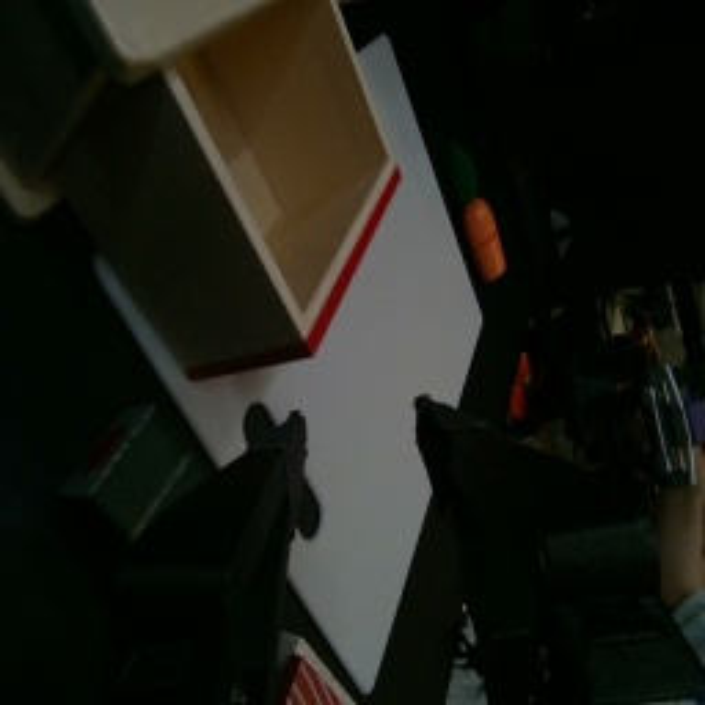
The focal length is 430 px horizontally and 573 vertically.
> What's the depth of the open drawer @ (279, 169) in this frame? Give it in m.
about 0.255 m
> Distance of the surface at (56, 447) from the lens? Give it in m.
about 0.175 m
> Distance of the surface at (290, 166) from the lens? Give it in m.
about 0.252 m
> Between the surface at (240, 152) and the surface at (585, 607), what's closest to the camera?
the surface at (585, 607)
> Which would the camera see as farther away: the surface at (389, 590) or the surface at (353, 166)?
the surface at (389, 590)
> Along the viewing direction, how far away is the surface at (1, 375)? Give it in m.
about 0.164 m
